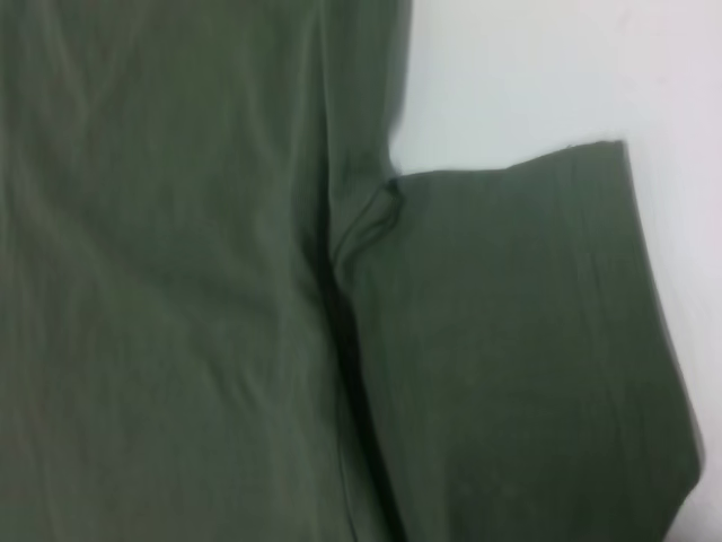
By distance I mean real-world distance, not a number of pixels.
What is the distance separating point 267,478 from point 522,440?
9.7 centimetres

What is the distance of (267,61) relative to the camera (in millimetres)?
279

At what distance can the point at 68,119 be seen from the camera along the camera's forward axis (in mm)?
344

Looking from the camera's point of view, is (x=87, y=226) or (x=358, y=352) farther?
(x=87, y=226)

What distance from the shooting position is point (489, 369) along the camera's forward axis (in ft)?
0.703

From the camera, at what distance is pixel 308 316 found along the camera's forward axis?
23.8 cm

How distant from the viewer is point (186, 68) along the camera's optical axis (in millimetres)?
304

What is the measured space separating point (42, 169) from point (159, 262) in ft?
0.339

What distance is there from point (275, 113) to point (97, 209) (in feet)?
0.354

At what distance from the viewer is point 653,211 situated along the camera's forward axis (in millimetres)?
197

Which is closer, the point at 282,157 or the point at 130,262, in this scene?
the point at 282,157

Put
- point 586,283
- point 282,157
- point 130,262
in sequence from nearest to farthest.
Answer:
point 586,283 < point 282,157 < point 130,262

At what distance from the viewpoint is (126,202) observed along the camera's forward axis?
1.025 ft

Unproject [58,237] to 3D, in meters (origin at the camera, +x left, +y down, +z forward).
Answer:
(0.150, -0.018, 0.335)

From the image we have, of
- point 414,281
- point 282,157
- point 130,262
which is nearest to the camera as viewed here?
point 414,281

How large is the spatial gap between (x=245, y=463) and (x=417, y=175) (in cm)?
12.4

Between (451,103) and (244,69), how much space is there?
0.323 ft

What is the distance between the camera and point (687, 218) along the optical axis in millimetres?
192

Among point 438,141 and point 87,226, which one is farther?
point 87,226

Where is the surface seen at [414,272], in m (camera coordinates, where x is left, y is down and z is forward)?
(-0.016, 0.000, 0.231)

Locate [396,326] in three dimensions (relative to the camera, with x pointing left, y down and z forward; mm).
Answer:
(-10, 18, 232)

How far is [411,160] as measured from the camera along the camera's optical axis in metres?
0.239

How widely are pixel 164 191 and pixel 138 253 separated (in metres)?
0.030
